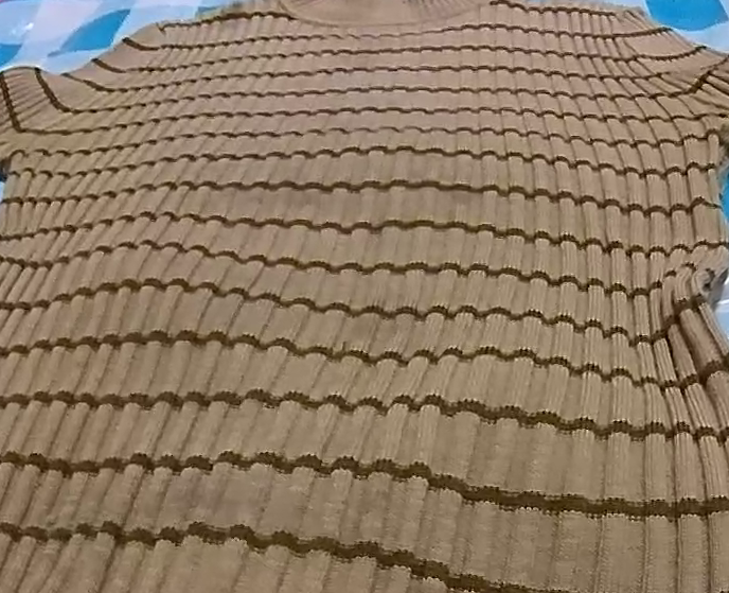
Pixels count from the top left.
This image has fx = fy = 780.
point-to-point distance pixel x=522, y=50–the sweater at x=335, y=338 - 27 centimeters.
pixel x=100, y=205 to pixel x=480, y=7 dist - 29 centimeters.
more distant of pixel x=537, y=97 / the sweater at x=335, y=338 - Pixel x=537, y=97.
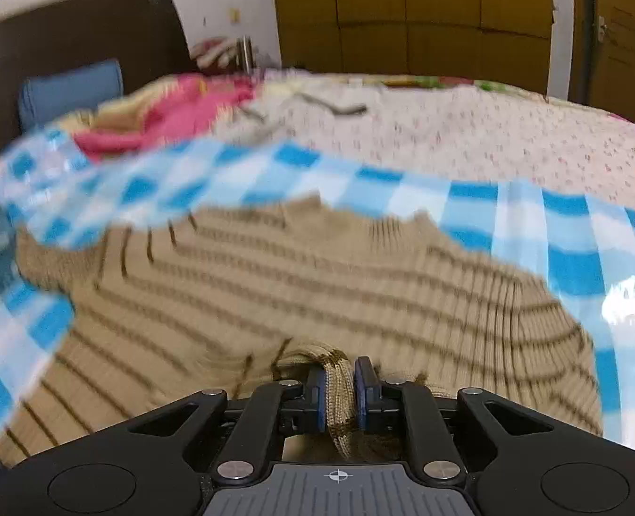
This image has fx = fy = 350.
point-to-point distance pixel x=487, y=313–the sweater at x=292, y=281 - 16 centimeters.
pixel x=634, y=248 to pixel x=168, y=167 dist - 61 centimeters.
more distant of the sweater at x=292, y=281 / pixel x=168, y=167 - Pixel x=168, y=167.
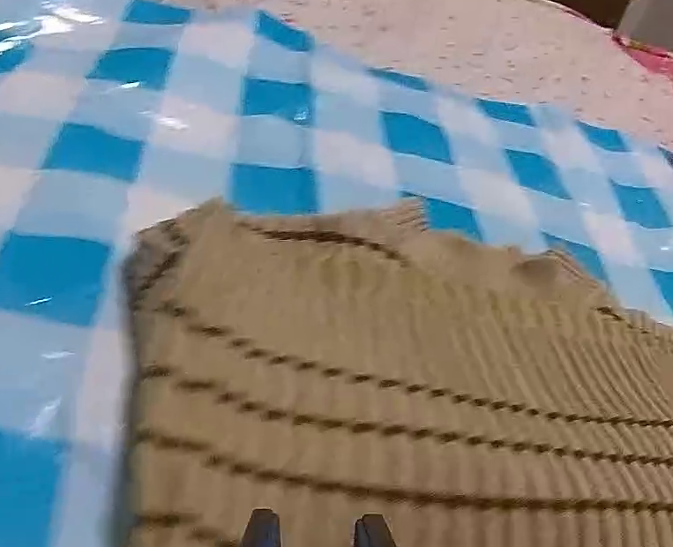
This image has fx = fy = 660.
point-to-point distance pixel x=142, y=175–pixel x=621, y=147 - 49 centimeters.
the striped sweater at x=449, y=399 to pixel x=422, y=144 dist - 28 centimeters.
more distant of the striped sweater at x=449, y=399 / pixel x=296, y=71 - Pixel x=296, y=71.
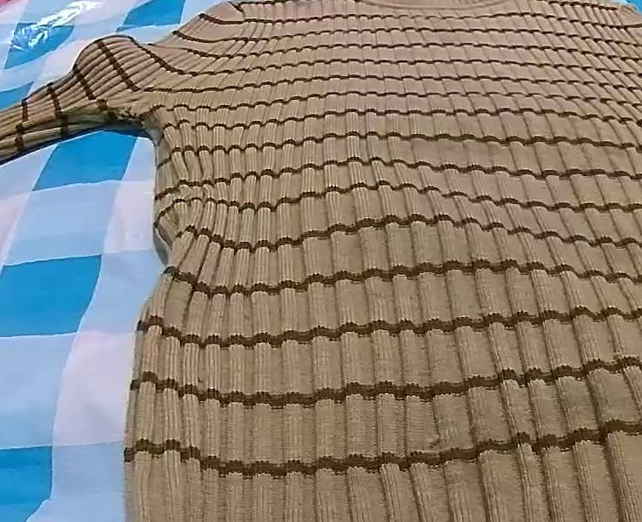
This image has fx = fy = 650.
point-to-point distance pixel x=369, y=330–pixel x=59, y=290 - 15 centimeters.
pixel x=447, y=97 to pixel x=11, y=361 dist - 28 centimeters.
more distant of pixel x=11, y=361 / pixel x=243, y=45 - Pixel x=243, y=45.
